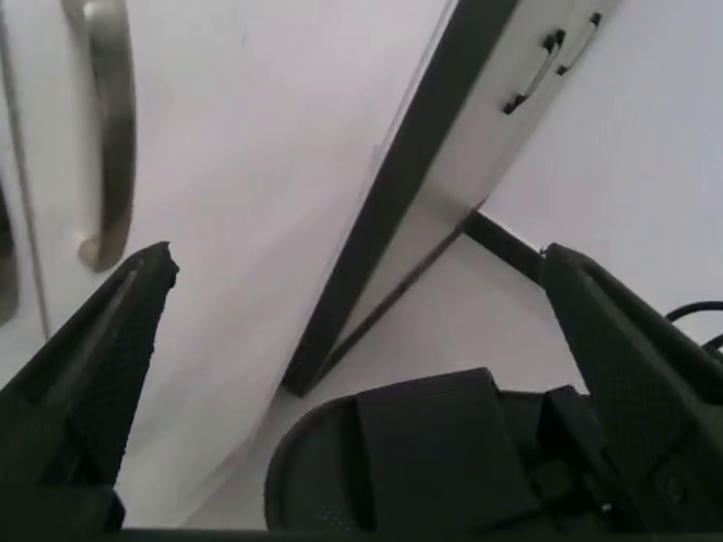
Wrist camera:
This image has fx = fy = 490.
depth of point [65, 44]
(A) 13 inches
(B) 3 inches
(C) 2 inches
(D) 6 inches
(D)
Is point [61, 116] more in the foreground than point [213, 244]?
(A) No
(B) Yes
(B)
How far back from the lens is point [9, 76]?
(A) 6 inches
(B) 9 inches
(A)
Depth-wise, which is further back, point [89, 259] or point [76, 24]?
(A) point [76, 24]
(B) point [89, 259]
(B)
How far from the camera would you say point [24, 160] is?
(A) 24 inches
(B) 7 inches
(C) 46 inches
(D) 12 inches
(B)
